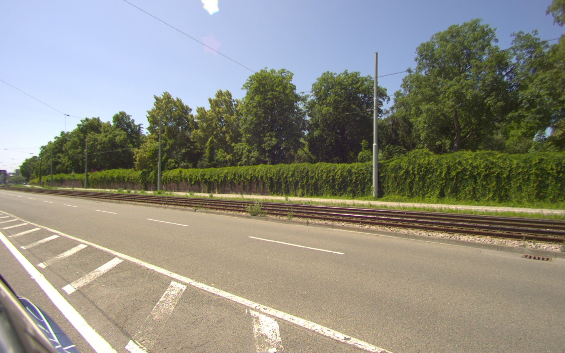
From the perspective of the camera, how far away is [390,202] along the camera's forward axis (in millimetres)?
19536

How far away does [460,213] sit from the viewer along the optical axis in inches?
531

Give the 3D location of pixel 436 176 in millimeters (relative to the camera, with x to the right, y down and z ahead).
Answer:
(10085, 50, 18737)

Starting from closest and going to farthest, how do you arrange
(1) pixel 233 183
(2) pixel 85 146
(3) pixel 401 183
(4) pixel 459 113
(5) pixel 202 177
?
(3) pixel 401 183, (4) pixel 459 113, (1) pixel 233 183, (5) pixel 202 177, (2) pixel 85 146

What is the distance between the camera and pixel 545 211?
12.1m

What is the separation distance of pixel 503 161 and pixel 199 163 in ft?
124

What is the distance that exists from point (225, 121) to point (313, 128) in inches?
679

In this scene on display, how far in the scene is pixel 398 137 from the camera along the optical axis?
40625 millimetres

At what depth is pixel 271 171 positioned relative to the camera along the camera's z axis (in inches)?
1110

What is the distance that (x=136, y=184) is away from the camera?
47220 millimetres

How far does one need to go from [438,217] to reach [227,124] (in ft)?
118

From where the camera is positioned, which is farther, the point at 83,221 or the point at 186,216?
the point at 186,216

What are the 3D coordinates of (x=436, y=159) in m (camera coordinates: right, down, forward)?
(10.16, -0.99, 18.87)

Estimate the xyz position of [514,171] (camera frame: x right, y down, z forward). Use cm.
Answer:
(1306, -23, 1620)

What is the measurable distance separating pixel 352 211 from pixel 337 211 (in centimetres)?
152

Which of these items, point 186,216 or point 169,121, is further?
point 169,121

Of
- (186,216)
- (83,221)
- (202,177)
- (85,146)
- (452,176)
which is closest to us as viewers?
(83,221)

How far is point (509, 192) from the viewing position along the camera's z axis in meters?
16.4

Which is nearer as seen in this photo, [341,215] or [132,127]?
[341,215]

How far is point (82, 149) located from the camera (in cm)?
7105

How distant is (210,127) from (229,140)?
6.25m

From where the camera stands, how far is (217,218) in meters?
12.6

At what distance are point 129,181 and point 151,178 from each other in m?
7.59
